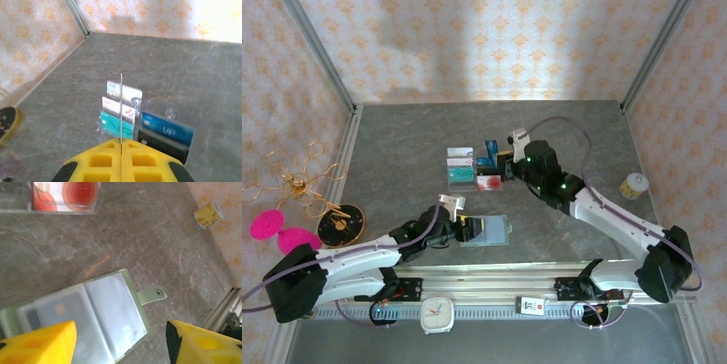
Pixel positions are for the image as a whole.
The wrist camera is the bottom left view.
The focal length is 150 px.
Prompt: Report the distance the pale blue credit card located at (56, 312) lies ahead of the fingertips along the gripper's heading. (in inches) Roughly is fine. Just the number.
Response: 2

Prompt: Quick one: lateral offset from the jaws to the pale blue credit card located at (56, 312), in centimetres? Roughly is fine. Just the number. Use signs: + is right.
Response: -7

